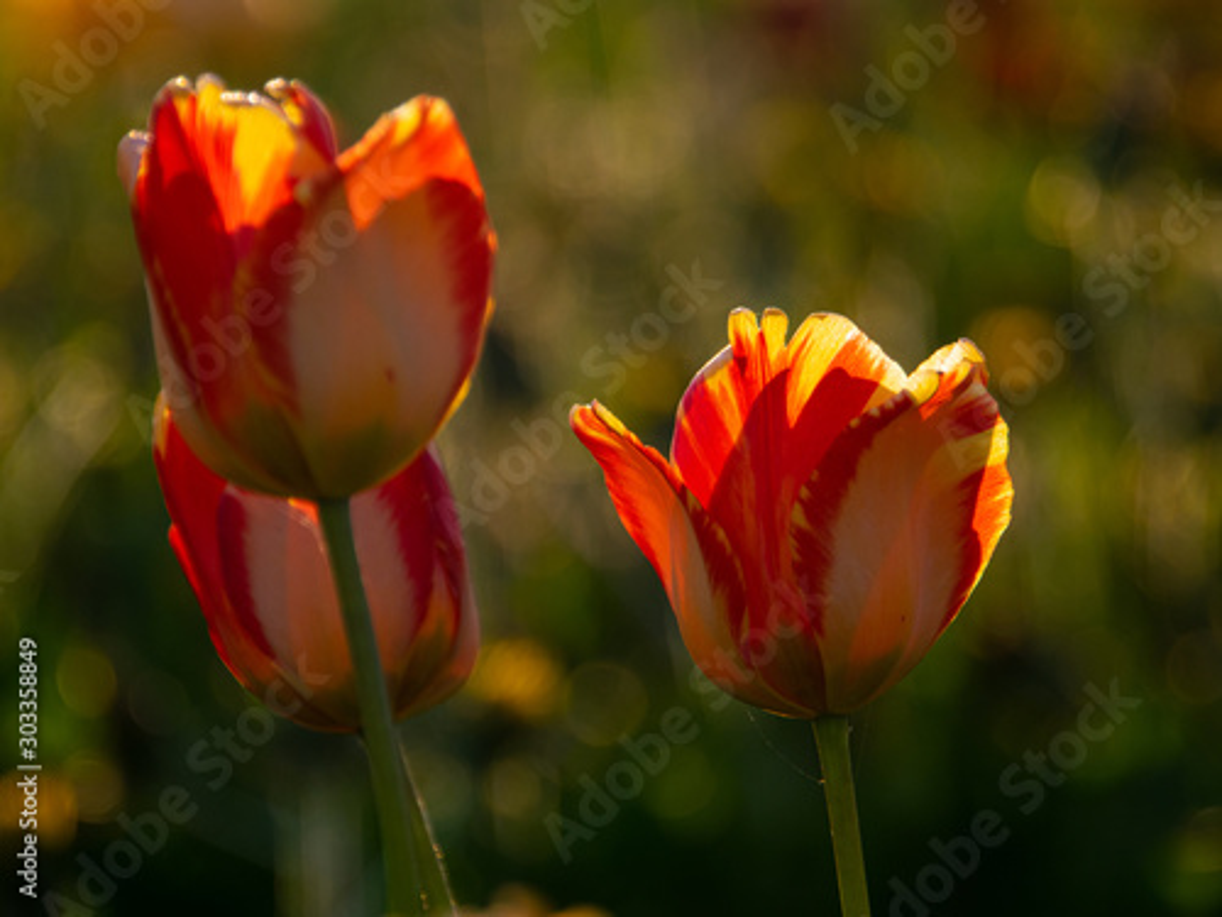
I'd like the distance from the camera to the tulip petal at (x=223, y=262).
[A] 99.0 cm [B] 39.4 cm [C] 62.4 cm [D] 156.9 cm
B
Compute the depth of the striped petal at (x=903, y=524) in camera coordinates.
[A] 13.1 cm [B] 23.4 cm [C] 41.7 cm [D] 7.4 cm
C
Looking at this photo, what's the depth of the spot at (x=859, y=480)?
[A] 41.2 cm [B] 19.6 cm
A
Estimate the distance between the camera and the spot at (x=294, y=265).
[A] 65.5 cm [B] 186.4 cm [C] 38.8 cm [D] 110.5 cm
C
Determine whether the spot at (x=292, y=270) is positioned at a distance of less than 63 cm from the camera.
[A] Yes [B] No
A
